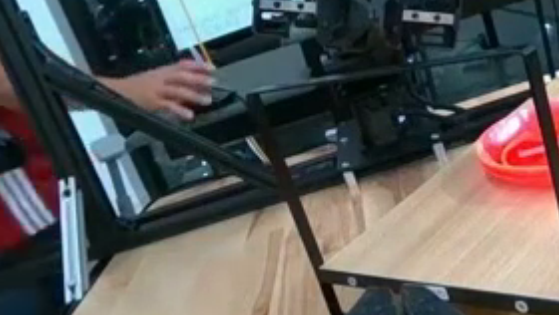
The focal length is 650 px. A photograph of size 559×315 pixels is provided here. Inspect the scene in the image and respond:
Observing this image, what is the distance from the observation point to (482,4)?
3.421 feet

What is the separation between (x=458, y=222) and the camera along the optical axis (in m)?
0.452

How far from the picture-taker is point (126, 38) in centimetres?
362.5

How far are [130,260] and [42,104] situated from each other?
20.5cm

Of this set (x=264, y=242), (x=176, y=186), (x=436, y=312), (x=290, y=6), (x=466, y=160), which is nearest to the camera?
(x=436, y=312)

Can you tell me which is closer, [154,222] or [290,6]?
[290,6]

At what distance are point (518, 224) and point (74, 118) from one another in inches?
21.95

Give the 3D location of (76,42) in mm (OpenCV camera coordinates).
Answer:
(-1107, -626, 3723)

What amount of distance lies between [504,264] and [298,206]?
161 mm

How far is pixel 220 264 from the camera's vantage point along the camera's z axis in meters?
0.669

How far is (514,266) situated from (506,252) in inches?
0.75

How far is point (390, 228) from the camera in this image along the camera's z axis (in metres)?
0.484

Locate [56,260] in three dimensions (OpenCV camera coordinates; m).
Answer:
(-0.272, 0.128, 0.815)

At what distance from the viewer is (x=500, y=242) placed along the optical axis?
1.328 ft

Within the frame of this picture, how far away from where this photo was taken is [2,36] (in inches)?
29.29

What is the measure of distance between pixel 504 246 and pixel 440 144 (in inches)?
13.71

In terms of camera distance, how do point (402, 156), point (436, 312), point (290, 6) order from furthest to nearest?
point (402, 156) → point (290, 6) → point (436, 312)

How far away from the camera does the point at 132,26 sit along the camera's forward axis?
3.593 m

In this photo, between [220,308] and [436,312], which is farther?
[220,308]

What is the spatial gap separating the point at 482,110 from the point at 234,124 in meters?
0.470

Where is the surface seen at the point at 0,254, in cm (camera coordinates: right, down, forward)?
(-36.9, 13.1, 88.5)

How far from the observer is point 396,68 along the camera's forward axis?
0.698m
